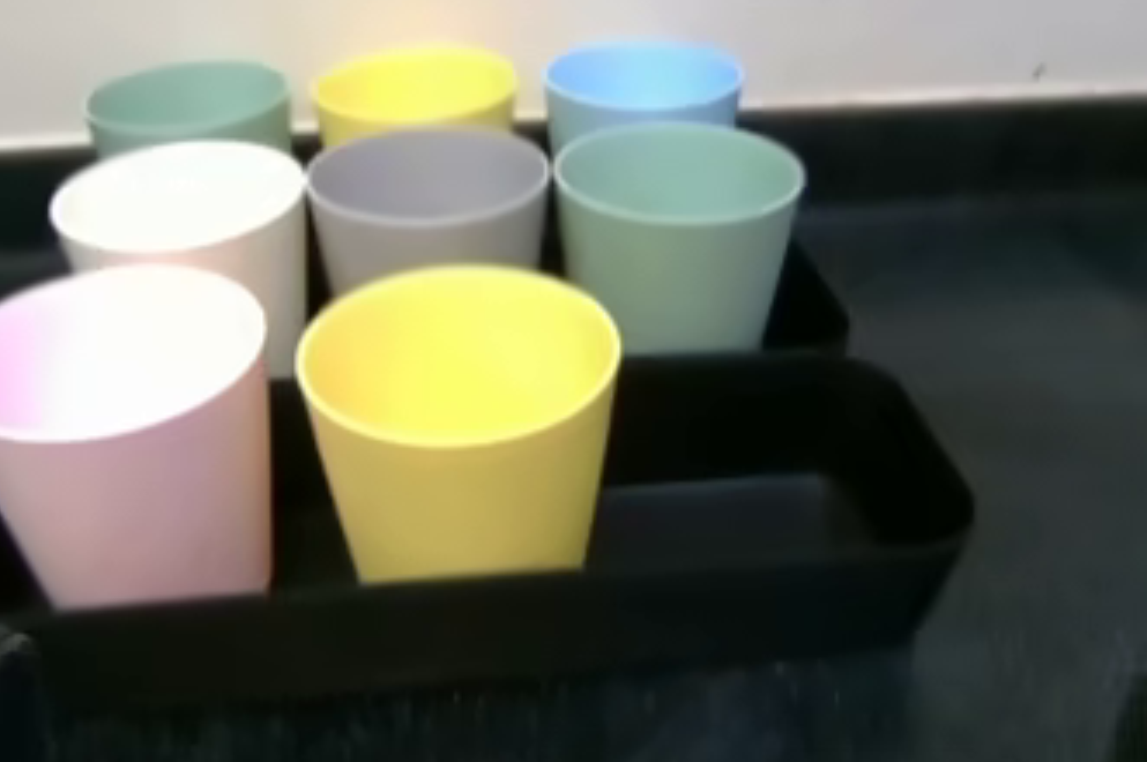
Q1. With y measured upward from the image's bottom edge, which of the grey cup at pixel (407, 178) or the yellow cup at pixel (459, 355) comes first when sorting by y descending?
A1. The grey cup

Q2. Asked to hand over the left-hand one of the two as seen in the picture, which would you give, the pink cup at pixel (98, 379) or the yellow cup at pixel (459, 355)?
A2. The pink cup

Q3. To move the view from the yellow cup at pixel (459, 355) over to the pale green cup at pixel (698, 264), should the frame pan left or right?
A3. Right

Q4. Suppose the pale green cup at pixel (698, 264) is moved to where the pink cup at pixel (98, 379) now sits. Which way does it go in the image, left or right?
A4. Left

